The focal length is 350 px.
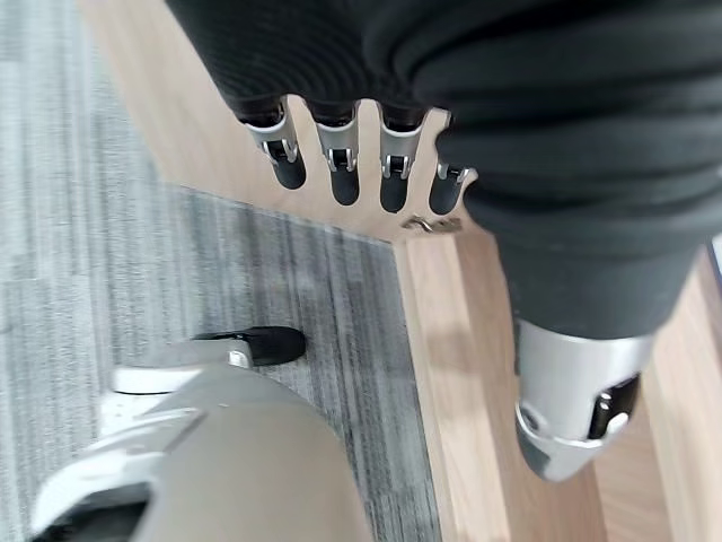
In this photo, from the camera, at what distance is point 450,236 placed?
68.2cm

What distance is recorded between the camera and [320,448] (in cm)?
16.7

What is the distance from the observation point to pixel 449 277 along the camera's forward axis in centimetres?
67.7

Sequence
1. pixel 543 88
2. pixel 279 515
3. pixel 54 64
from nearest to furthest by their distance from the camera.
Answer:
1. pixel 543 88
2. pixel 279 515
3. pixel 54 64

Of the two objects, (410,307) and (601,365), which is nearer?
(601,365)

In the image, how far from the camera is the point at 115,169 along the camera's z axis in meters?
0.573

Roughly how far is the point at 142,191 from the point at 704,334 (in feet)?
2.476

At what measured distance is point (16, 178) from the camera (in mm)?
527

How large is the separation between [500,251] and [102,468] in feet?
0.501

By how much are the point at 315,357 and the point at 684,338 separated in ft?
1.662

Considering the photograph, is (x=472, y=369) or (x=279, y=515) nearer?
(x=279, y=515)

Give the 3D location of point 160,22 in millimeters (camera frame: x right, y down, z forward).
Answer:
(-158, -204, 267)

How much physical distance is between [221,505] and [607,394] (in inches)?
4.70

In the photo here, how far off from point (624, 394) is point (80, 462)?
177 mm

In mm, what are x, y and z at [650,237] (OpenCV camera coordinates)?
(38, -7, 48)

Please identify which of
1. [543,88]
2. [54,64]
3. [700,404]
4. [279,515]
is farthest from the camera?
[54,64]

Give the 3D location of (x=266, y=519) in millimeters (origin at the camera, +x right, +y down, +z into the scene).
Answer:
(-35, 78, 121)

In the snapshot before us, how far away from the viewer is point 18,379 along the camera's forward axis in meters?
0.496

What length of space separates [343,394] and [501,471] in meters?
0.327

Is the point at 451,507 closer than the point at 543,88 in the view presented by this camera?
No

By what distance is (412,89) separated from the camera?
6.4 centimetres

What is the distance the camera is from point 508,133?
1.99 inches

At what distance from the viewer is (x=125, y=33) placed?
281 millimetres
